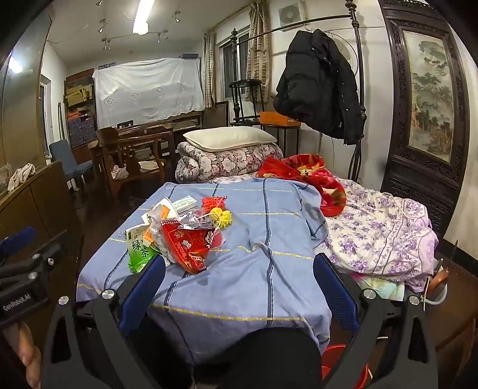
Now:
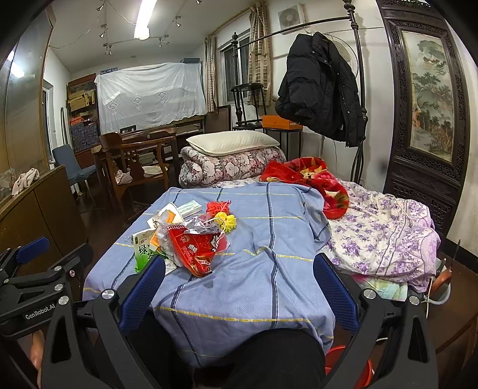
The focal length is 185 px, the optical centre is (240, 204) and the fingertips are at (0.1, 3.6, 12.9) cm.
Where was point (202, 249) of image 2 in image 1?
[196, 245]
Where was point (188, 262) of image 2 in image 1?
[182, 259]
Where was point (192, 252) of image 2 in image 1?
[186, 249]
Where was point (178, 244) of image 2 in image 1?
[172, 239]
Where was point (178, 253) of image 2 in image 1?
[172, 249]
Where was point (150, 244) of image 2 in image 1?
[143, 240]
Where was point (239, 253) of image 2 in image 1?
[234, 250]
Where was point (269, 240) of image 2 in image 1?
[264, 237]
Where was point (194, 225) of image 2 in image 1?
[188, 220]
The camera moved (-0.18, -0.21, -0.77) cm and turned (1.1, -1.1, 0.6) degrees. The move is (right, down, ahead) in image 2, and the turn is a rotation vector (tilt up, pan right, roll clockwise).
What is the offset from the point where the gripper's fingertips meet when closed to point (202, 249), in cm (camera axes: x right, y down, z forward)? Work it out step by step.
Match in image 1: (196, 245)
Lens distortion: small
Corrected for the turn = (196, 245) rotated by (-1.1, 1.1, -0.6) degrees = (200, 249)
Parallax in x = 200 - 202 = -2 px, too small to triangulate
Depth: about 31.1 cm
Right of the camera: about -6.7 cm
Down from the camera: about 8.0 cm
Offset = (right, down, depth) - fingertips = (-6.7, 8.0, 31.1) - (0.1, 3.6, 12.9) = (-6.8, 4.4, 18.2) cm
Would the fingertips close on that exact spot? no
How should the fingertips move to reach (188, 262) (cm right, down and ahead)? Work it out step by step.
Match in image 1: (182, 259)
Lens distortion: small
Corrected for the turn = (182, 259) rotated by (-1.1, 1.1, -0.6) degrees = (186, 263)
Parallax in x = 186 - 188 = -2 px, too small to triangulate
Depth: about 30.2 cm
Right of the camera: about -9.0 cm
Down from the camera: about 10.3 cm
Offset = (right, down, depth) - fingertips = (-9.0, 10.3, 30.2) - (0.1, 3.6, 12.9) = (-9.1, 6.7, 17.3) cm
Would the fingertips close on that exact spot? no
